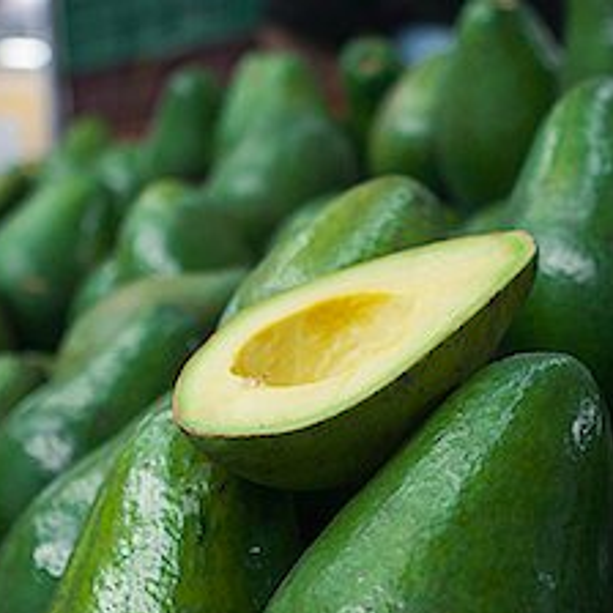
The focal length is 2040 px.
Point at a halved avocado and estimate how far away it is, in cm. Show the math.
Position in the image: (351, 359)
Endpoints: (198, 444), (535, 258)
Apparent size = sqrt((535 - 198)^2 + (444 - 258)^2) = 385 px
Actual size ≈ 11.9 cm
Distance from the camera = focal length * actual size / apparent size = 2040 * 11.9 / 385 = 63.1 cm
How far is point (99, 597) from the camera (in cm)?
65.7
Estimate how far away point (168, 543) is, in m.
0.653
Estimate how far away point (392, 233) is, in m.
0.744
